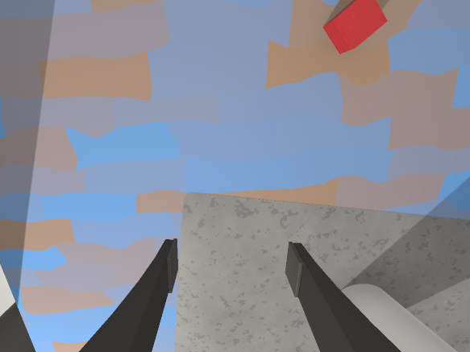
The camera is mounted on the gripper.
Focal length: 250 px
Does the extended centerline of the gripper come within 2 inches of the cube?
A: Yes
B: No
B
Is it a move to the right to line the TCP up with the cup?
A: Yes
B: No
A
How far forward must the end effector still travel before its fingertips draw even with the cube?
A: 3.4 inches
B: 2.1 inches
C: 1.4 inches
A
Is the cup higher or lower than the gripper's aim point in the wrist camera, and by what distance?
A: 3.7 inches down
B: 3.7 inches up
A
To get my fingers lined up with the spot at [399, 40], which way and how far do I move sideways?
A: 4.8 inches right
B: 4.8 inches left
A
